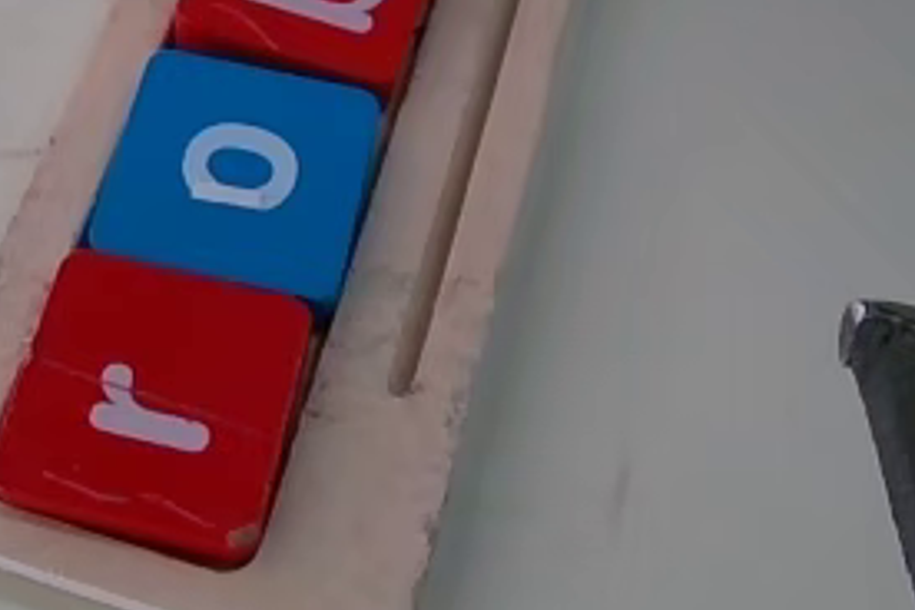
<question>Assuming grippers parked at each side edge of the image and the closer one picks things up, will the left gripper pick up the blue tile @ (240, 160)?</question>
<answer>yes</answer>
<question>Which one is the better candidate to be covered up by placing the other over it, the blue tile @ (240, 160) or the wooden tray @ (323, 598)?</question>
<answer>the blue tile</answer>
